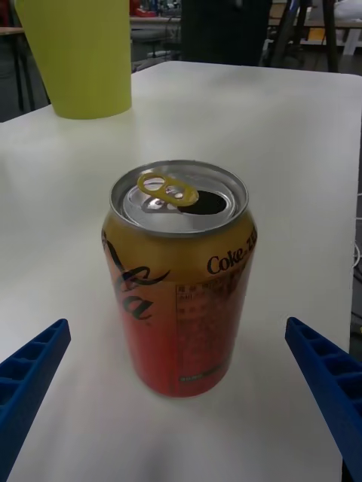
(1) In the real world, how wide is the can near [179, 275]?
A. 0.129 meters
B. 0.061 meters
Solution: B. 0.061 meters
